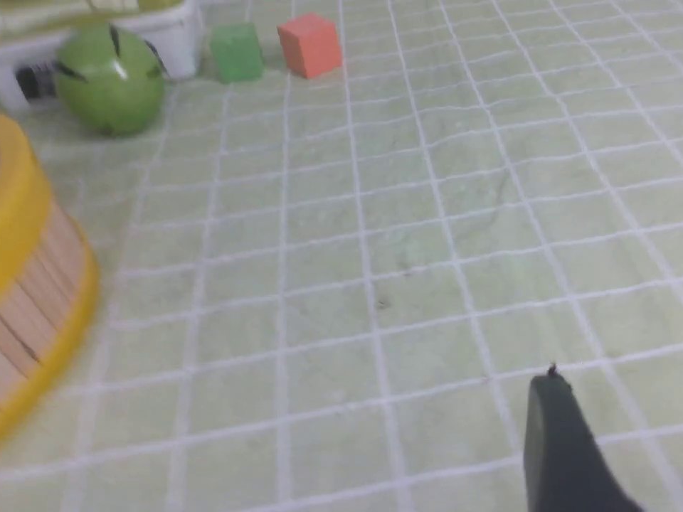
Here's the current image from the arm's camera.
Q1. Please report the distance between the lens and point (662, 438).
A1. 9.6 in

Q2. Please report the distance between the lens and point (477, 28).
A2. 22.9 in

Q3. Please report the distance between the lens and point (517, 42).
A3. 21.5 in

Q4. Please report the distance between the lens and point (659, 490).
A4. 9.1 in

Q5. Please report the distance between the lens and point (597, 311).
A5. 11.8 in

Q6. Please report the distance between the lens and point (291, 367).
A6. 12.6 in

